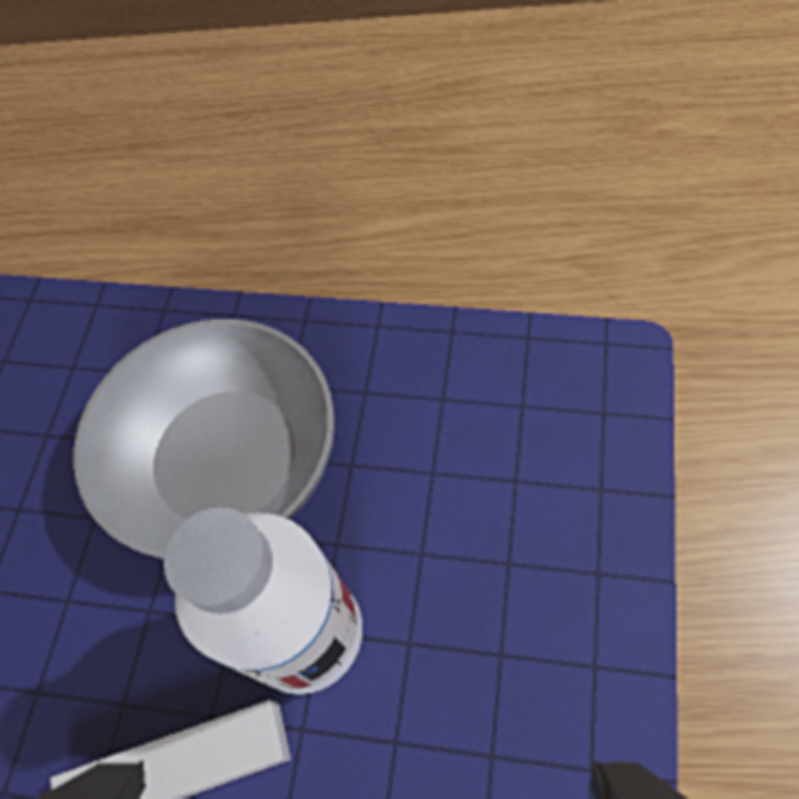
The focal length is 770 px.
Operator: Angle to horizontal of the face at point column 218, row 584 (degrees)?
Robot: 0
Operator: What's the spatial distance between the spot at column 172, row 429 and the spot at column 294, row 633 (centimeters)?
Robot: 17.3
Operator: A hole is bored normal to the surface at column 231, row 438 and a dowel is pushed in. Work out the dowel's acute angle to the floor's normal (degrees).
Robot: 0
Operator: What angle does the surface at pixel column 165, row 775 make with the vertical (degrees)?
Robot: 90
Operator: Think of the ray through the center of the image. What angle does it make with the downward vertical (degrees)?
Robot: 27
